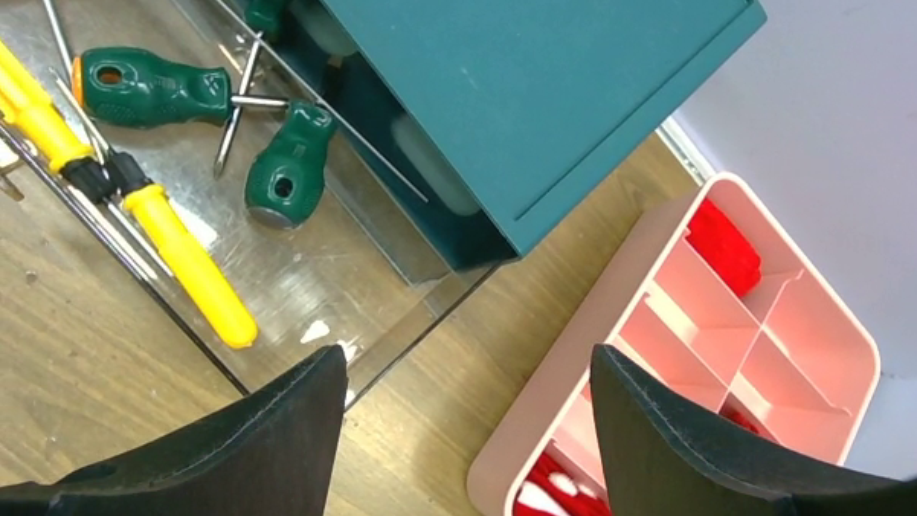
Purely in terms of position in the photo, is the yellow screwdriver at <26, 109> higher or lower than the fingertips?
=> Higher
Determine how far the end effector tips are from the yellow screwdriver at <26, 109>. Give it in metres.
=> 0.228 metres
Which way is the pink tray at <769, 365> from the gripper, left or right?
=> Right
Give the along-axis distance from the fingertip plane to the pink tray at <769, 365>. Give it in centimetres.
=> 18.3 centimetres
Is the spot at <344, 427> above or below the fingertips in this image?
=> Below
